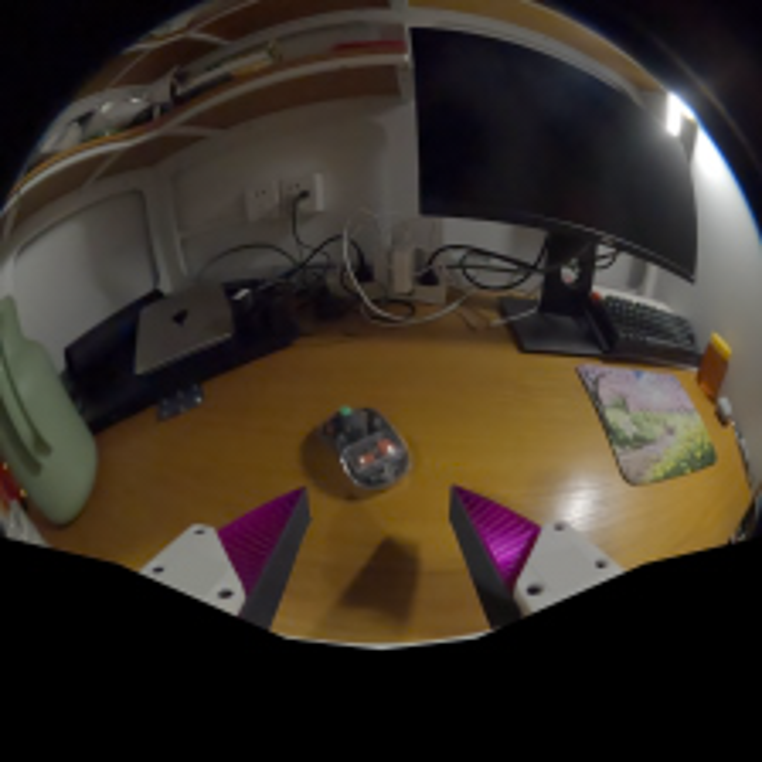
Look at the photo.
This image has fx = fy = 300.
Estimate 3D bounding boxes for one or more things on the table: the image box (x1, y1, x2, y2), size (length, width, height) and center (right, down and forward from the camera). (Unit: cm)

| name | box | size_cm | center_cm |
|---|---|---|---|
| clear plastic gadget | [320, 408, 412, 490] | [7.8, 5.2, 3.1] | [-1.3, 6.2, 25.7] |

